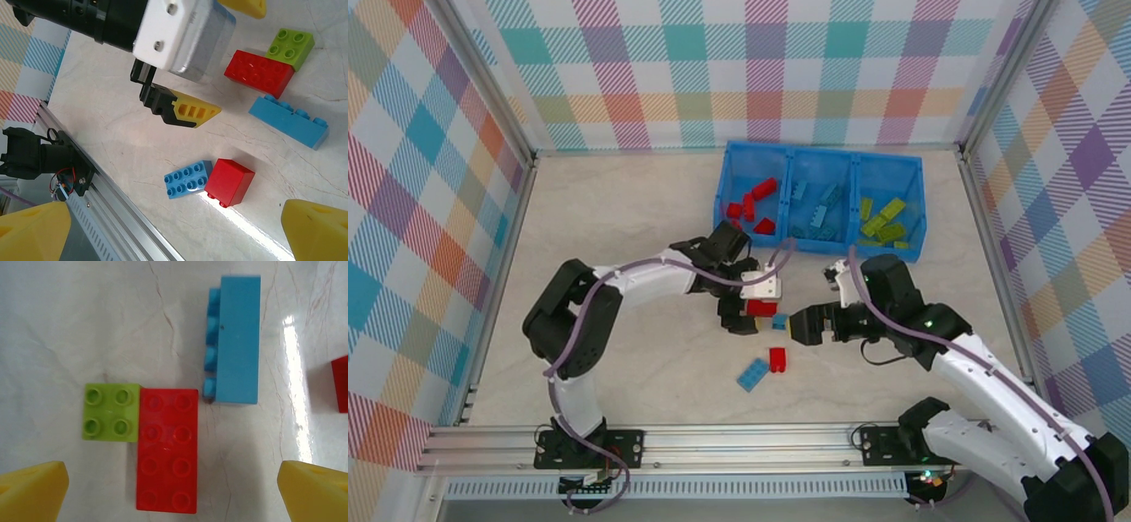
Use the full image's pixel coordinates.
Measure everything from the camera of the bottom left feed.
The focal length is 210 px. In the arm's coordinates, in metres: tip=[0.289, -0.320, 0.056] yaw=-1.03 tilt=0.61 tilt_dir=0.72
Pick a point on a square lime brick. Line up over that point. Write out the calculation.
Square lime brick: at (110, 411)
Spot straight below the gripper: (176, 465)
Gap right in the picture ≈ -0.035 m
Gap up in the picture ≈ 0.028 m
Picture right, in the arm's axes = (cos(yaw), sin(yaw)) = (cos(-1.03), sin(-1.03)) = (0.515, -0.857)
Picture up, in the arm's axes = (-sin(yaw), cos(yaw)) = (0.857, 0.515)
Move = gap right × picture right + gap up × picture up = -0.035 × (0.515, -0.857) + 0.028 × (0.857, 0.515) = (0.006, 0.044) m
Target = tip + move = (0.289, -0.320) + (0.006, 0.044) = (0.295, -0.276) m
Length of the move = √(0.006² + 0.044²) = 0.044 m
Lined up to begin with (within 0.02 m)? 0.044 ≥ 0.02, so no
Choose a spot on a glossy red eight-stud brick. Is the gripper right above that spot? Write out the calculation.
Glossy red eight-stud brick: at (167, 450)
Spot straight below the gripper: (176, 465)
Gap right in the picture ≈ -0.005 m
Gap up in the picture ≈ 0.008 m
Picture right, in the arm's axes = (cos(yaw), sin(yaw)) = (cos(-1.03), sin(-1.03)) = (0.515, -0.857)
Picture up, in the arm's axes = (-sin(yaw), cos(yaw)) = (0.857, 0.515)
Move = gap right × picture right + gap up × picture up = -0.005 × (0.515, -0.857) + 0.008 × (0.857, 0.515) = (0.004, 0.008) m
Target = tip + move = (0.289, -0.320) + (0.004, 0.008) = (0.293, -0.312) m
Length of the move = √(0.004² + 0.008²) = 0.009 m
Lined up (within 0.02 m)? 0.009 < 0.02, so yes
